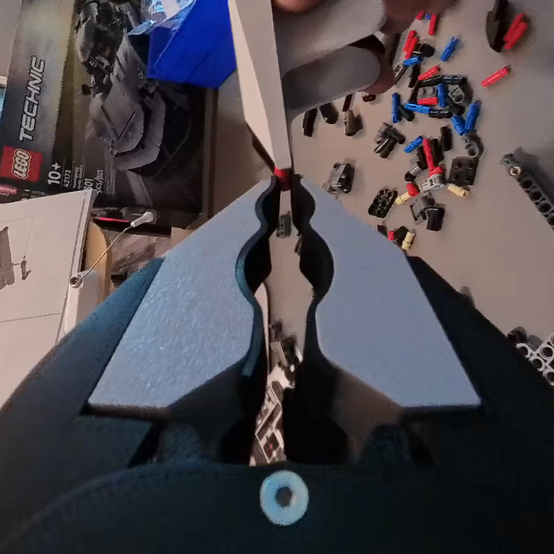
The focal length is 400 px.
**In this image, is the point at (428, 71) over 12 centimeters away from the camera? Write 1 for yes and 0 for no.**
1

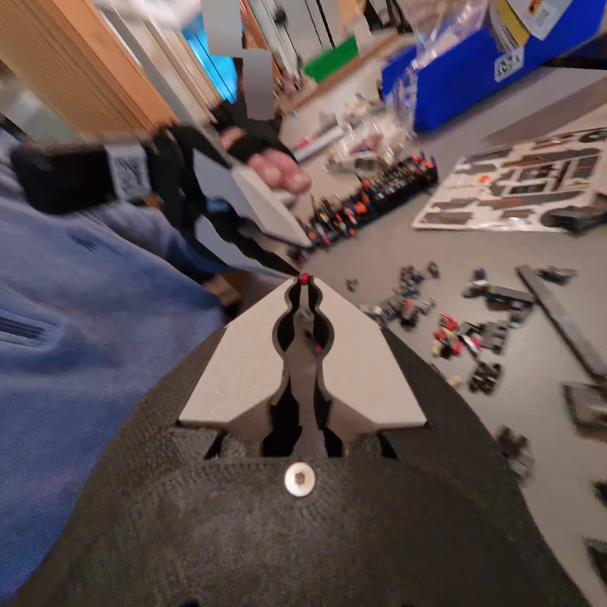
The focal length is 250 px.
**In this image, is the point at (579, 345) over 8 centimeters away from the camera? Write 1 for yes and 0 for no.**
1

